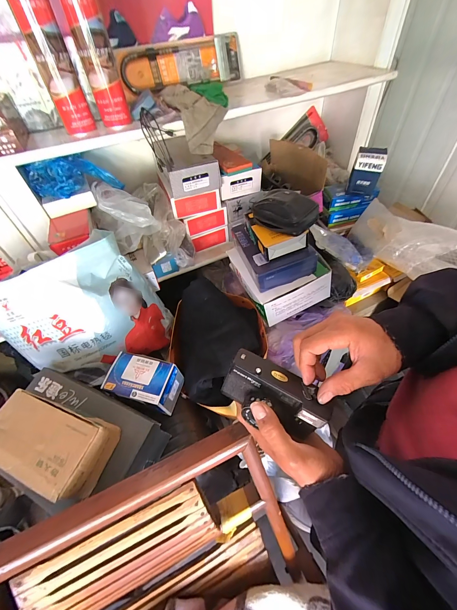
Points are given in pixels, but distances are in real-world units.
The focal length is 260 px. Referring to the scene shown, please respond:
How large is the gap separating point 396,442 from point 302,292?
387 mm

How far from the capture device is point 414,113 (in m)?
0.728

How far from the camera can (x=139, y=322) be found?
1.995 feet

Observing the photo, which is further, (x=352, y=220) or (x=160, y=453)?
(x=352, y=220)

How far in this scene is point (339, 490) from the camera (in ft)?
0.803

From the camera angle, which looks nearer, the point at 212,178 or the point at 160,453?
the point at 160,453

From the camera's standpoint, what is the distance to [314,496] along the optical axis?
0.253m

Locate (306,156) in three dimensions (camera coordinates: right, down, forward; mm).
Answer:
(232, -438, 764)

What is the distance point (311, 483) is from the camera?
0.254 meters

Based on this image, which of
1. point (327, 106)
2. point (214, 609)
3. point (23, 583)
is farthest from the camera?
point (327, 106)

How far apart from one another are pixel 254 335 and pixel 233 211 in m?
0.421

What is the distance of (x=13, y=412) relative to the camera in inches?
17.10

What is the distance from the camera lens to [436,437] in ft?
0.731

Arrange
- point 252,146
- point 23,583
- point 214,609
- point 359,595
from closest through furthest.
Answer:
point 359,595, point 23,583, point 214,609, point 252,146

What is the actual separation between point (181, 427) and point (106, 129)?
0.670 metres

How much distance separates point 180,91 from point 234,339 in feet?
1.805

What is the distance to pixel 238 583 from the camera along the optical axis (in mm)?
477

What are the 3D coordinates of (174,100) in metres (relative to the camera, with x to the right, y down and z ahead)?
(-0.118, -0.444, 0.559)

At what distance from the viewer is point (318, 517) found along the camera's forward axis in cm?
24.6

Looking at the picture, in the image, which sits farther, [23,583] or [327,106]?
[327,106]

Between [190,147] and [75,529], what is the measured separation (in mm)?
700

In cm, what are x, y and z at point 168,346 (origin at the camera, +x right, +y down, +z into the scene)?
(-16.7, 11.4, 71.1)

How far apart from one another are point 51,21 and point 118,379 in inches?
24.46
